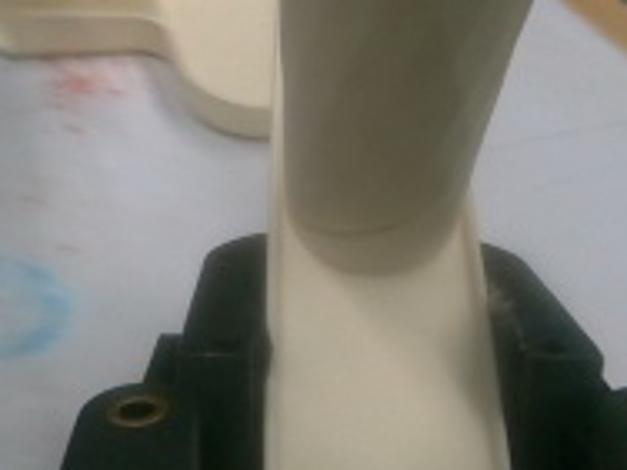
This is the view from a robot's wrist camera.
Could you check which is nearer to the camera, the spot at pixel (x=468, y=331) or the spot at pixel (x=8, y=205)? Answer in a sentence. Comparing the spot at pixel (x=468, y=331) and the spot at pixel (x=8, y=205), the smaller distance from the camera belongs to the spot at pixel (x=468, y=331).
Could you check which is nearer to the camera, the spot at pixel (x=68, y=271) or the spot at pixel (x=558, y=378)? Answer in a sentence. For the spot at pixel (x=68, y=271) versus the spot at pixel (x=558, y=378), closer to the camera is the spot at pixel (x=558, y=378).
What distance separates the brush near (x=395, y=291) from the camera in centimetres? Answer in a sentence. In camera coordinates, the brush near (x=395, y=291) has a depth of 9.4 centimetres.
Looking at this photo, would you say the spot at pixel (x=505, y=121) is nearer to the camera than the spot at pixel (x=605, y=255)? No
